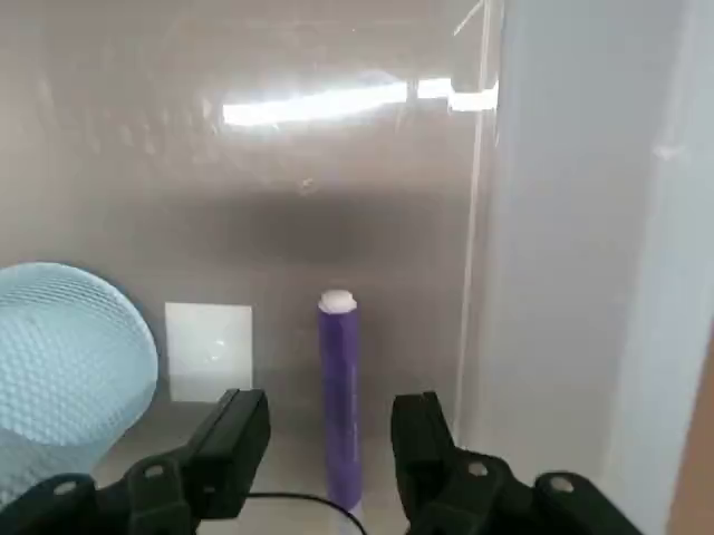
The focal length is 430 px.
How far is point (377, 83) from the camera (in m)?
0.16
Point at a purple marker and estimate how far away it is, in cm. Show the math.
Position in the image: (337, 389)
Opposite edges: (324, 402), (358, 401)
Size in pixels = sqrt((358 - 324)^2 + (402 - 401)^2) = 34 px
Real size: about 1.5 cm
Distance from the camera = focal length * real size / size in pixels = 430 * 1.5 / 34 = 19.0 cm
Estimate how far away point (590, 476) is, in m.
0.21
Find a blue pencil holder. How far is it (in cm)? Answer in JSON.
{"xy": [66, 368], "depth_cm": 12.9}
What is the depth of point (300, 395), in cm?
18.9
